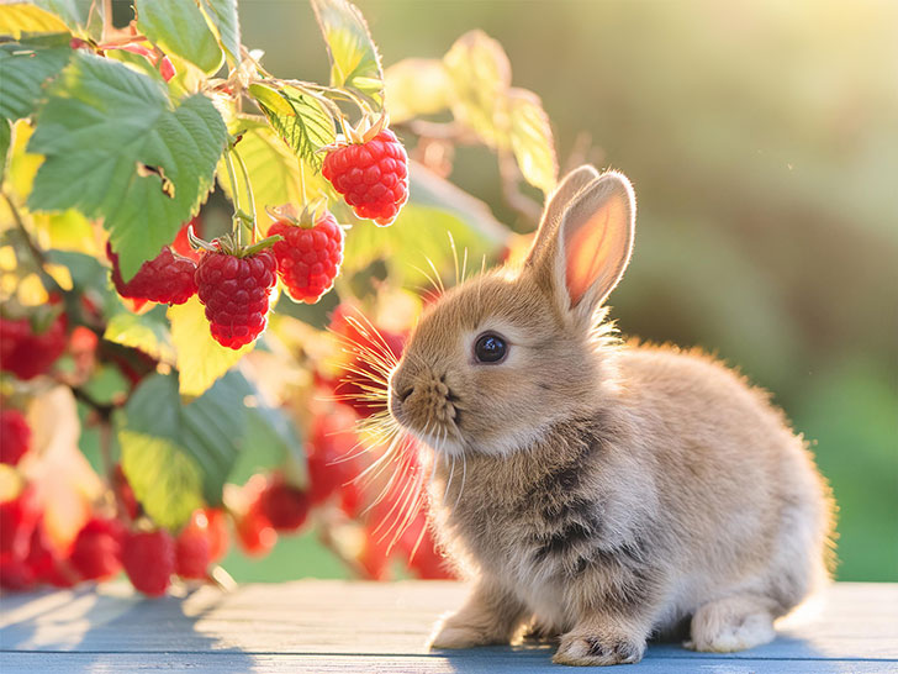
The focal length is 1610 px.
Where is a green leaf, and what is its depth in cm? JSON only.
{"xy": [125, 156], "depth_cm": 36.7}
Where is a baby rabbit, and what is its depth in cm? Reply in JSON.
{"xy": [603, 459], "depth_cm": 44.3}
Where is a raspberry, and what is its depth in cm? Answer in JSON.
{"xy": [236, 294], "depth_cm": 39.0}
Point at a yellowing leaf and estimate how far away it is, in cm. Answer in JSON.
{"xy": [480, 84], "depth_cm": 54.3}
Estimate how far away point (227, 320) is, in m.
0.396
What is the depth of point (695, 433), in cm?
47.2
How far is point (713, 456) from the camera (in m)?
0.470
